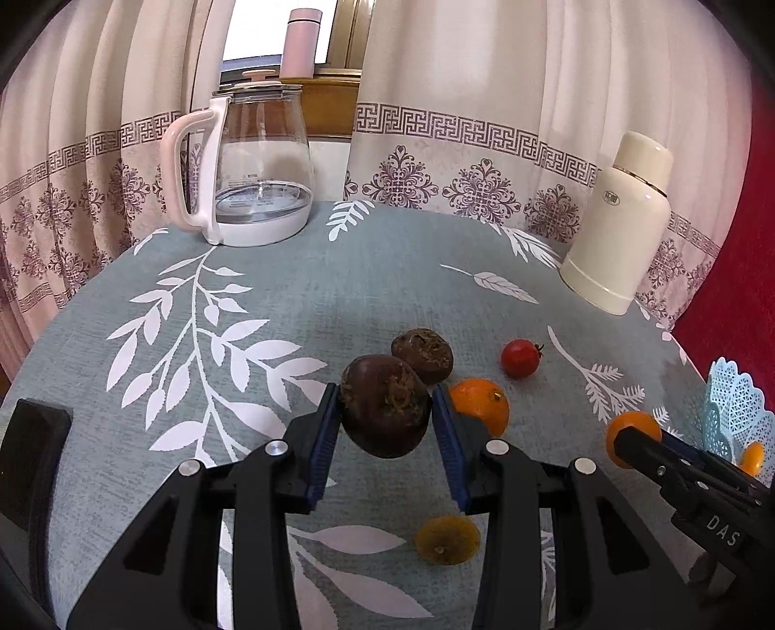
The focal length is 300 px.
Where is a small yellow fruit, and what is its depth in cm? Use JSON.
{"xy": [447, 539], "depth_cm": 9.9}
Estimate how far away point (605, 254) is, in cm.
30.0
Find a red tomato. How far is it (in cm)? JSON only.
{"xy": [519, 357], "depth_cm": 20.0}
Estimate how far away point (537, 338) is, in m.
0.245
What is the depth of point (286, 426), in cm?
15.3
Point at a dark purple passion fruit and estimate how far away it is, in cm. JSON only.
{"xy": [385, 405], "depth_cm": 10.6}
